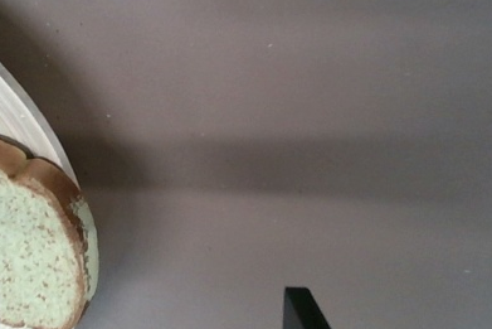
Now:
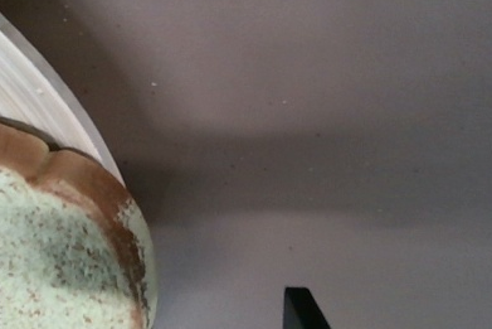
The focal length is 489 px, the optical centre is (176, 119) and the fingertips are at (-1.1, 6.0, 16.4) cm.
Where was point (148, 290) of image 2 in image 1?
[89, 262]
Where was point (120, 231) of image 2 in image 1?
[70, 216]
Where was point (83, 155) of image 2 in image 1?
[50, 162]
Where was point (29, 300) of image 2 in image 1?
[4, 269]
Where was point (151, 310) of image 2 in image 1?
[92, 278]
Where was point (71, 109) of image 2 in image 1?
[43, 129]
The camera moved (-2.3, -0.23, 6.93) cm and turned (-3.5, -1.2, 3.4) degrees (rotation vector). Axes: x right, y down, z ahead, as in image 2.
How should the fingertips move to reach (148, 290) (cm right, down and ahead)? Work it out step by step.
In image 1: (89, 262)
Lens distortion: small
Corrected for the turn = (89, 262) rotated by (3.5, 1.2, -3.4) degrees = (108, 234)
Disparity in y = 234 - 290 = -56 px
Pixels from centre = 234 - 119 = 115 px
Depth = (focal length * move down - pixels from centre * move ahead) / disparity = (489 * (-0.23) - 115 * 6.93) / (-56) = (-112.47 - 796.95) / (-56) = -909.42 / (-56) = 16.2 cm
Right of the camera = (x - centre x) * depth / focal length = (148 - 176) * 16.2 / 489 = -0.9 cm
Down from the camera = (y - centre y) * depth / focal length = (290 - 119) * 16.2 / 489 = 5.7 cm
From the fingertips = (right, down, depth) - fingertips = (-0.9, 5.7, 16.2) - (-1.1, 6.0, 16.4) = (0.2, -0.3, -0.2) cm
Between the fingers? yes
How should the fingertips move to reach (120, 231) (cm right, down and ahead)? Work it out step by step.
In image 1: (70, 216)
Lens distortion: small
Corrected for the turn = (70, 216) rotated by (3.5, 1.2, -3.4) degrees = (87, 191)
Disparity in y = 191 - 231 = -40 px
Pixels from centre = 191 - 119 = 72 px
Depth = (focal length * move down - pixels from centre * move ahead) / disparity = (489 * (-0.23) - 72 * 6.93) / (-40) = (-112.47 - 498.96) / (-40) = -611.43 / (-40) = 15.3 cm
Right of the camera = (x - centre x) * depth / focal length = (120 - 176) * 15.3 / 489 = -1.8 cm
Down from the camera = (y - centre y) * depth / focal length = (231 - 119) * 15.3 / 489 = 3.5 cm
From the fingertips = (right, down, depth) - fingertips = (-1.8, 3.5, 15.3) - (-1.1, 6.0, 16.4) = (-0.7, -2.5, -1.1) cm
Between the fingers? no
